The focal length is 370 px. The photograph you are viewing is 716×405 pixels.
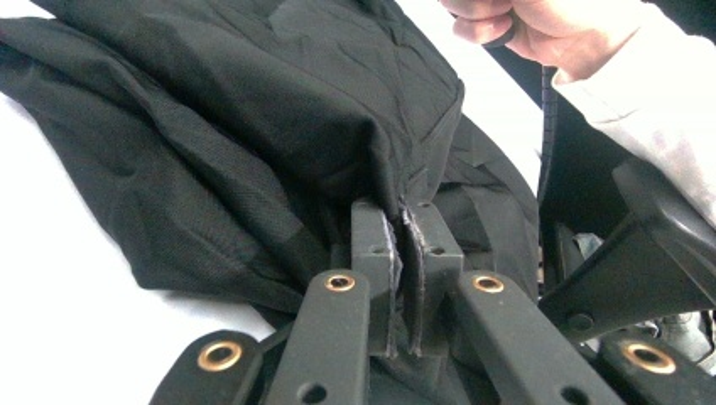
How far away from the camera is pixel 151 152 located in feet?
0.29

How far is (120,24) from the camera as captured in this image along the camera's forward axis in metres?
0.10

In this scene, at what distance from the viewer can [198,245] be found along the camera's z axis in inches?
3.36

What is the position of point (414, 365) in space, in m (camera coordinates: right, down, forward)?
(0.016, 0.045, 0.102)

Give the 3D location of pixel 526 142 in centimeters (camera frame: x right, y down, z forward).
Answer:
(15.0, -5.4, 32.7)

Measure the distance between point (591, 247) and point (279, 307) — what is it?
3.542 feet

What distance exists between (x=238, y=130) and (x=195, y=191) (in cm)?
2.1

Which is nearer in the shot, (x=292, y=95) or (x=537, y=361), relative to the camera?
(x=537, y=361)

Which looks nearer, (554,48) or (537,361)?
(537,361)

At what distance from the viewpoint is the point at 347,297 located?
66mm

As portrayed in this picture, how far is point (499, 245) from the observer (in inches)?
7.46

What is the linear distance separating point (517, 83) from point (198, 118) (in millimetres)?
400

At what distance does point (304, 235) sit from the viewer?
10.1 cm

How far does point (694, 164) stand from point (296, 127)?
1.020 feet

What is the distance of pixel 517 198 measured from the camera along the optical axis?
0.23 meters

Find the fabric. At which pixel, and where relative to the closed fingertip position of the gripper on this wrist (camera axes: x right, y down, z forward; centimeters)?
[254,127], offset (-3.8, -2.8, -1.2)

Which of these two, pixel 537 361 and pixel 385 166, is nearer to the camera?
pixel 537 361

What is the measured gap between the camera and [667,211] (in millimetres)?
268
